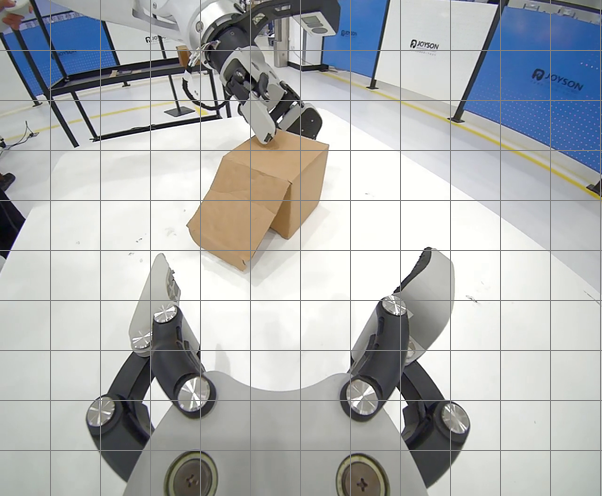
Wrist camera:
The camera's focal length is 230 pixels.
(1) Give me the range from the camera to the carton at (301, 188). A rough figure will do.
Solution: 22 centimeters.
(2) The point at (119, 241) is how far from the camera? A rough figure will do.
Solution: 26 centimeters.
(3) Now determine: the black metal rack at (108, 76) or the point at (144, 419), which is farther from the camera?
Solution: The black metal rack at (108, 76).
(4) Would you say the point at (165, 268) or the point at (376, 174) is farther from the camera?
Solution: The point at (376, 174).
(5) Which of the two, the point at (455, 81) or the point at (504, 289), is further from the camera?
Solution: The point at (455, 81).
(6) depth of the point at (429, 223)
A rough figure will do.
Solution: 27 centimeters.
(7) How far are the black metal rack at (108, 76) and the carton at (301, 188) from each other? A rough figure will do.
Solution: 129 centimeters.
